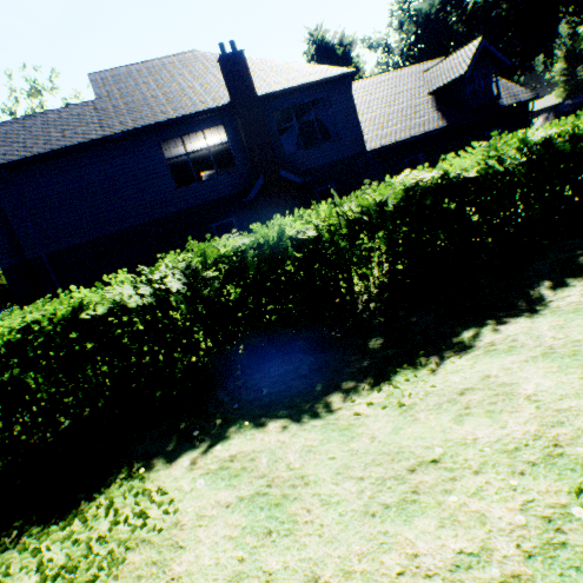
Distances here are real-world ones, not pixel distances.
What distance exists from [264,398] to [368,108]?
62.2 feet

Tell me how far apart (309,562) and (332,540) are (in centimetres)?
27

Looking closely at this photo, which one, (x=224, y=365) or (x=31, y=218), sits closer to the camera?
(x=224, y=365)

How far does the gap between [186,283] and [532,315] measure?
5765 millimetres

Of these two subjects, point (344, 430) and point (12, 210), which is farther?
point (12, 210)

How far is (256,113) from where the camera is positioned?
1542 cm

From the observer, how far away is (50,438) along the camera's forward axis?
657 centimetres

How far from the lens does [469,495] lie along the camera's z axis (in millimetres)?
3402

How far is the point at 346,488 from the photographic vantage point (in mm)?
3780

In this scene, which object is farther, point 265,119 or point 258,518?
point 265,119

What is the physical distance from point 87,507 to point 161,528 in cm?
131

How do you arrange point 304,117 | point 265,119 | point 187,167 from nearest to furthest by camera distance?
point 265,119, point 304,117, point 187,167

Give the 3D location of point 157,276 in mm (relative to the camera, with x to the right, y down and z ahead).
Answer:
(-2291, -267, 6237)

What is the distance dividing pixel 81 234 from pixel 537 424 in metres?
15.3

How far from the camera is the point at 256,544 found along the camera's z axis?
11.0ft

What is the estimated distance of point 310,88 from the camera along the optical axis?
16617 millimetres

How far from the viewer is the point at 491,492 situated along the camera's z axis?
3359 mm

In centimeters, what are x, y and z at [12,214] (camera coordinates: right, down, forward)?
(-1046, -287, 1345)

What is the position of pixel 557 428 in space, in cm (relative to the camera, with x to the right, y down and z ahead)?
(252, 130, 377)

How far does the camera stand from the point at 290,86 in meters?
16.1

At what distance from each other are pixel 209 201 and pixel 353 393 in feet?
40.5

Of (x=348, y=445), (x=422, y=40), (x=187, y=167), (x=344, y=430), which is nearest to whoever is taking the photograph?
(x=348, y=445)

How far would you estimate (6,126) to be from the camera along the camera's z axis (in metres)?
14.8
